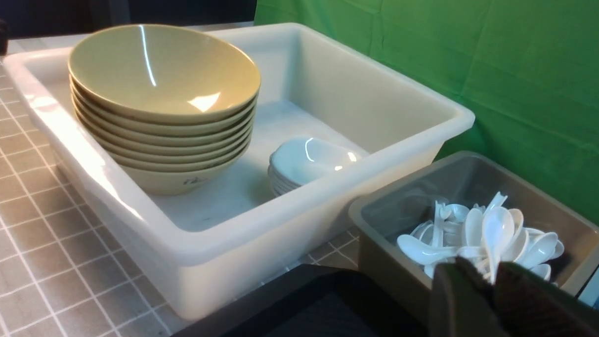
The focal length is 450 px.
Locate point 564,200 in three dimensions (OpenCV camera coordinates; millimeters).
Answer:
(389, 48, 648)

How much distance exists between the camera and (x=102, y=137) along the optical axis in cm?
51.5

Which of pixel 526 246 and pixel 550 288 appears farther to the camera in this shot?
pixel 526 246

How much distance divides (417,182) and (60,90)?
1.600 ft

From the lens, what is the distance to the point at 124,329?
46.1 centimetres

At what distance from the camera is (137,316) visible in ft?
1.558

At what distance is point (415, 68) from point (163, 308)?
0.556 meters

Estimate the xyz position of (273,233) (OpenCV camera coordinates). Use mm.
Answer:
(-27, 69, 470)

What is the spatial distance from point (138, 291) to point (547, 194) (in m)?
0.569

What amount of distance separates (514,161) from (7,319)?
68.4 cm

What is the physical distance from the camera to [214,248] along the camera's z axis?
376 millimetres

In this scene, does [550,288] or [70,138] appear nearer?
[550,288]

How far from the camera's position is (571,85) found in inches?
23.76

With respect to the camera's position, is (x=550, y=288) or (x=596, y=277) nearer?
(x=550, y=288)

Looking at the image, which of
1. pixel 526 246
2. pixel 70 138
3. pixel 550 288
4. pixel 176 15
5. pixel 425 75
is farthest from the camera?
pixel 176 15

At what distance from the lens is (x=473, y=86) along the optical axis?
2.318 feet

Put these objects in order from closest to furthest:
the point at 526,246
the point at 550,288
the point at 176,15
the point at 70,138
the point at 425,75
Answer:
the point at 550,288 → the point at 70,138 → the point at 526,246 → the point at 425,75 → the point at 176,15

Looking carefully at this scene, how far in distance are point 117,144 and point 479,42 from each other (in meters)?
0.533

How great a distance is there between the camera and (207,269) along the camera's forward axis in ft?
1.393

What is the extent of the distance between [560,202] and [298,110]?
0.494 m

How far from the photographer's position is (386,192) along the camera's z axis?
56.9 cm

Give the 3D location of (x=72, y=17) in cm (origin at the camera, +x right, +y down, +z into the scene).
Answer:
(-51.2, -34.1, 104.3)

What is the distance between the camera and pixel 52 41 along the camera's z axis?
0.971 m
